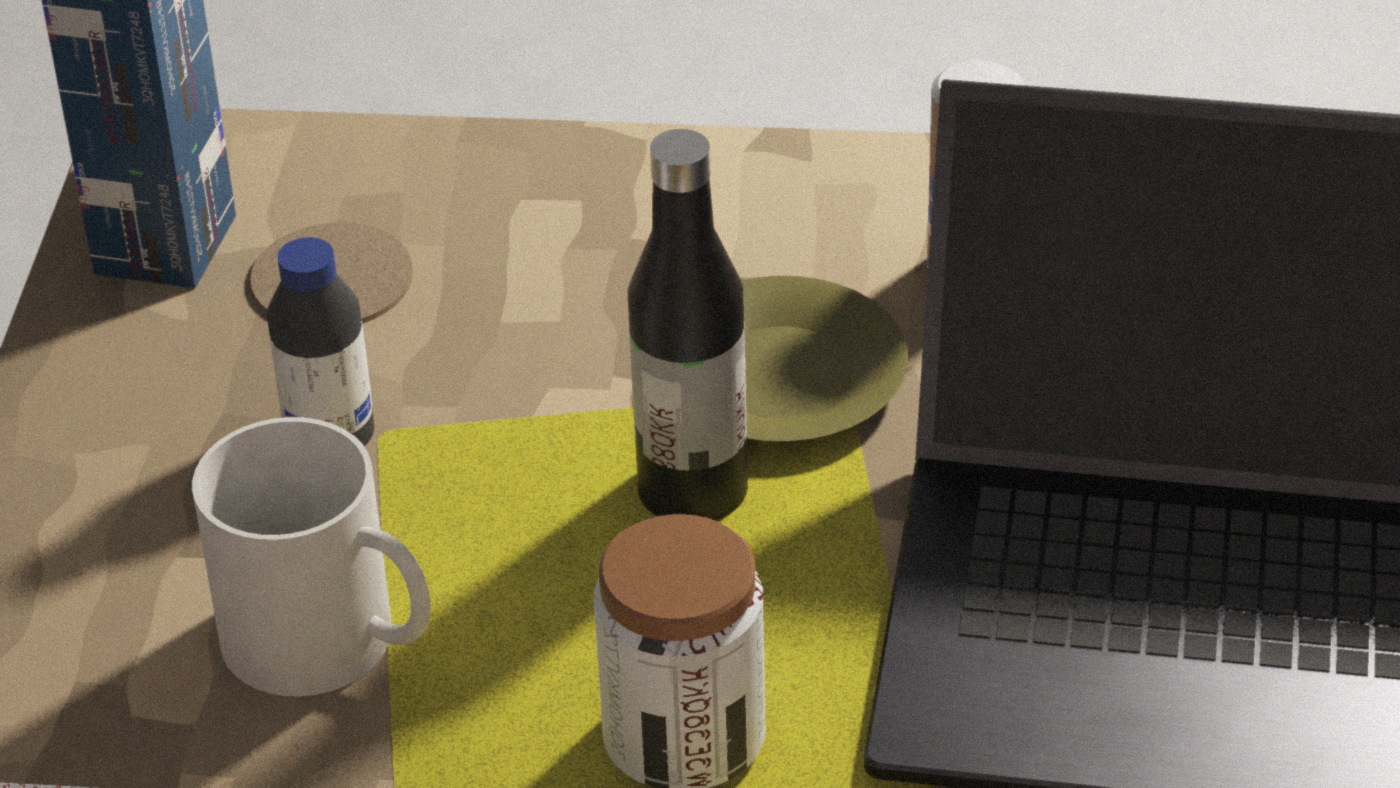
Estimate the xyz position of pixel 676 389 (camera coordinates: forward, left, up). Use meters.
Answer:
(1.698, 0.012, 0.002)

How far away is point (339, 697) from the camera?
5.492 feet

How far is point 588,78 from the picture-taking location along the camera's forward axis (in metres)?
3.099

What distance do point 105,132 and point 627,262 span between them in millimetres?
311

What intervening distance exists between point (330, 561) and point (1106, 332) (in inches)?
16.98

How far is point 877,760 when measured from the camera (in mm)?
1615

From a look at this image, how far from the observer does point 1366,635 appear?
5.476ft

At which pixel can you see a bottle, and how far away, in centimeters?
[687,344], 167.8 centimeters

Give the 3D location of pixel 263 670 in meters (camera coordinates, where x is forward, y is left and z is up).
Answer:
(1.667, 0.221, -0.140)

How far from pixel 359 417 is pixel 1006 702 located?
0.401m

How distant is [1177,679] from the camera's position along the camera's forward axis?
5.417 ft

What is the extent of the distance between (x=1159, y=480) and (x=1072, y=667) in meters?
0.149

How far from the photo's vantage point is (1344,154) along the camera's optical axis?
169.5 centimetres

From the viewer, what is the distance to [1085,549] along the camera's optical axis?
67.76 inches

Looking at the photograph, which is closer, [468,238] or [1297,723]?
[1297,723]

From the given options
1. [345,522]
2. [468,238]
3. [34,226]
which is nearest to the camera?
[345,522]

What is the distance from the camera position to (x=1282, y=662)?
1.656m

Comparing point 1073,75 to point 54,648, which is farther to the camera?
point 1073,75
